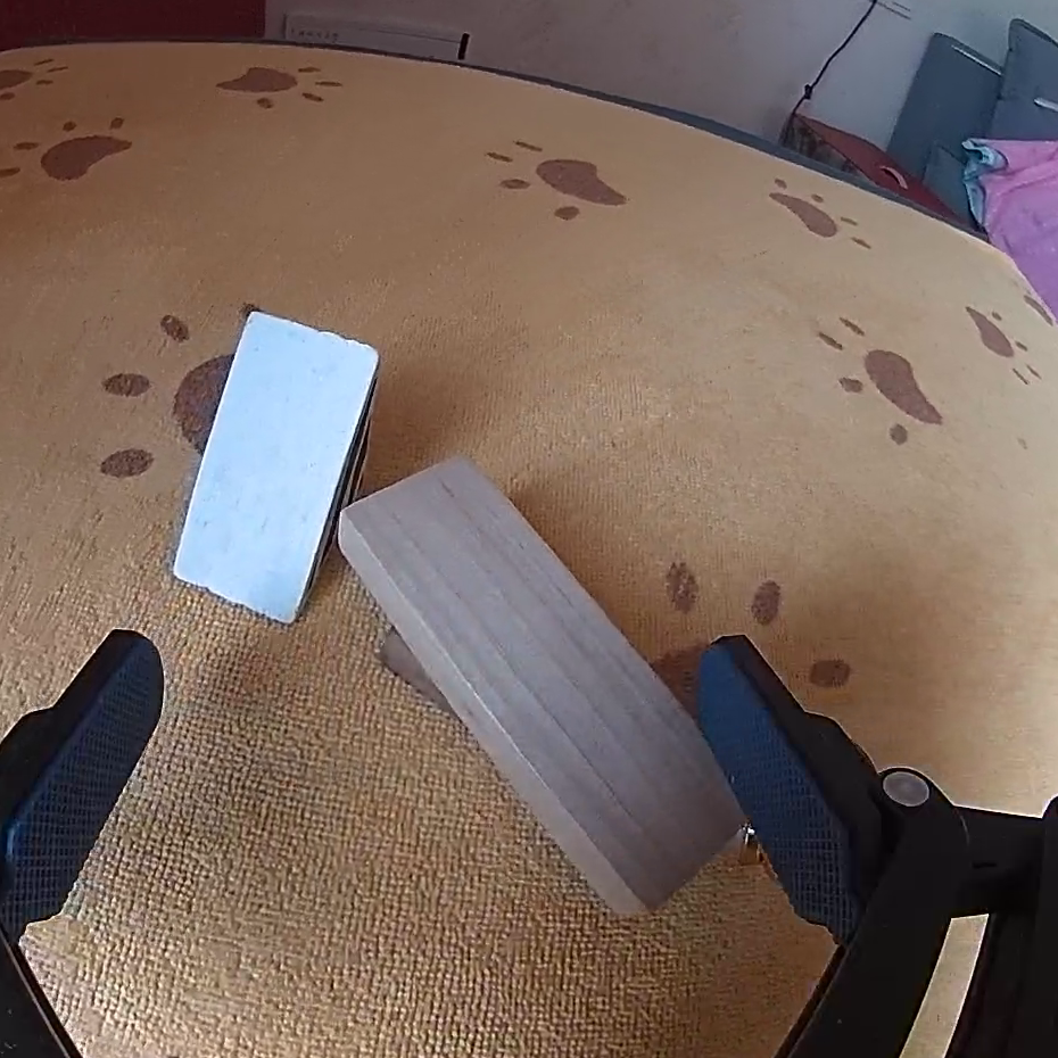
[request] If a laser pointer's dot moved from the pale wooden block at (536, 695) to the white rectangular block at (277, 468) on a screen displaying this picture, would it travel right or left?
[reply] Left.
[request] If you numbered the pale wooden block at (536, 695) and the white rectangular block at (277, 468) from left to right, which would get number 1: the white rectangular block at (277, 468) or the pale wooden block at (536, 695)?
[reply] The white rectangular block.
